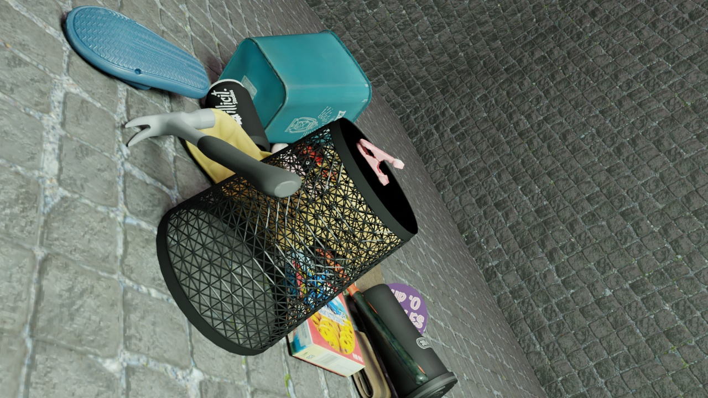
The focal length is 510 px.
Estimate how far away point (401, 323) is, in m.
0.947
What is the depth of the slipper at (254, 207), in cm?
75.6
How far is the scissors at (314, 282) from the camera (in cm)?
76.4
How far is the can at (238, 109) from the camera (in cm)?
86.1
